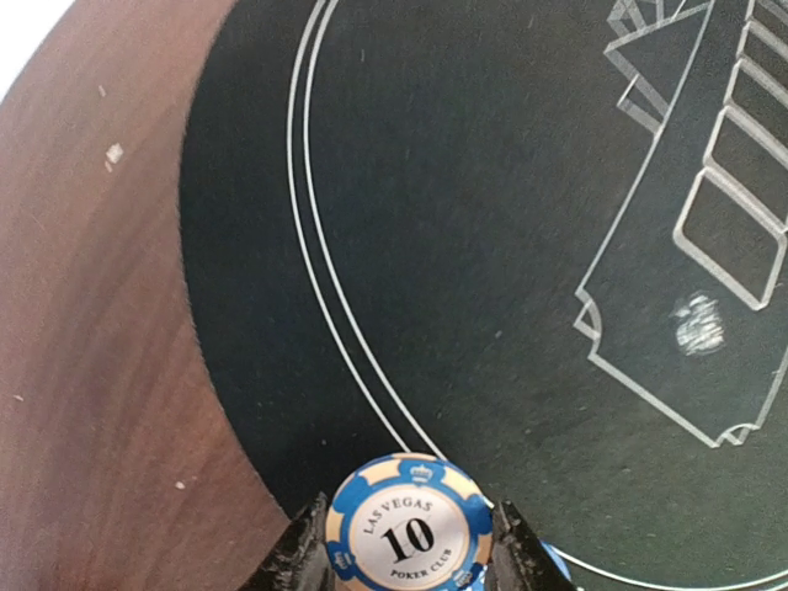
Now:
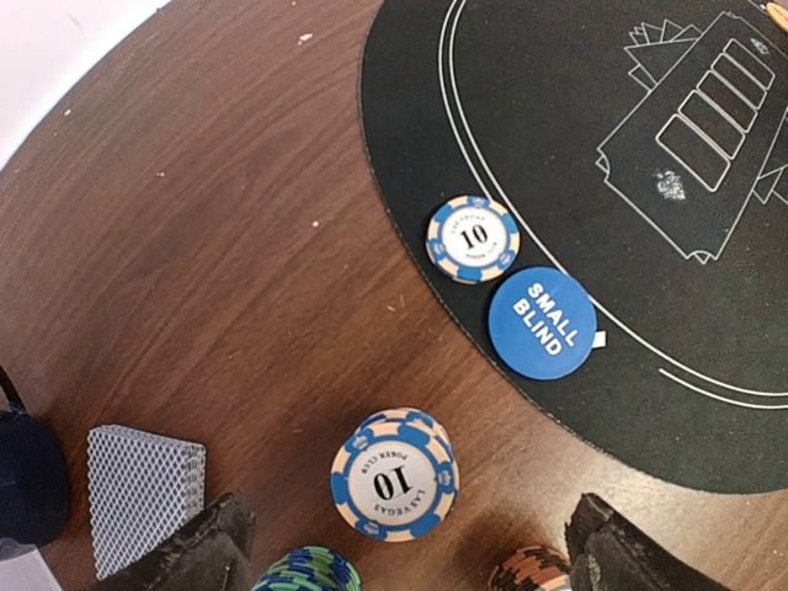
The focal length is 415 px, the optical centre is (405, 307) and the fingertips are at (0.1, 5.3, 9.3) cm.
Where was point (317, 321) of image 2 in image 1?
out of view
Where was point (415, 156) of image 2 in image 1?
[273, 378]
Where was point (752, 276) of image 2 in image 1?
out of view
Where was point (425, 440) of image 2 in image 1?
out of view
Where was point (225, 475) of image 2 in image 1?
out of view
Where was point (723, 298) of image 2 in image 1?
[760, 489]
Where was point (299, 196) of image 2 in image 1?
[151, 445]
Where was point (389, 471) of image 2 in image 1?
out of view
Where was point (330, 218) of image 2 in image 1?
[194, 478]
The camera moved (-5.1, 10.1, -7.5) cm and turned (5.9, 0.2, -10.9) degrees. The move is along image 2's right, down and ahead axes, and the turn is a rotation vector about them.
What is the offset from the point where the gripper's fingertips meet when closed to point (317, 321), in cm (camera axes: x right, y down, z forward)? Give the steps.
Same point in image 1: out of view, so can't triangulate
Depth ≈ 18.3 cm
Right of the camera = (x - centre x) × depth / focal length = (317 - 405) × 18.3 / 415 = -3.9 cm
Down from the camera = (y - centre y) × depth / focal length = (321 - 307) × 18.3 / 415 = 0.6 cm
From the fingertips = (right, down, depth) - fingertips = (-3.9, 0.6, 18.3) - (0.1, 5.3, 9.3) = (-4.0, -4.7, 9.0) cm
Would the fingertips close on that exact spot? no
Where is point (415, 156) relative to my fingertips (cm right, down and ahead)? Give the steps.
Same point in image 1: (273, 378)
Lens distortion: small
With the camera's turn undone = (273, 378) rotated by (-5.9, -0.2, 10.9) degrees = (253, 396)
Disparity in y = 396 - 156 = 240 px
Pixels from centre = 396 - 307 = 89 px
Depth = (focal length × move down - pixels from centre × move ahead) / disparity = (415 × 10.1 - 89 × (-7.5)) / 240 = (4191.5 - (-667.5)) / 240 = 4859 / 240 = 20.2 cm
Right of the camera ≈ 0.5 cm
Down from the camera ≈ -7.7 cm
From the fingertips = (right, down, depth) - fingertips = (0.5, -7.7, 20.2) - (0.1, 5.3, 9.3) = (0.4, -13.0, 10.9) cm
Would the fingertips close on that exact spot? no
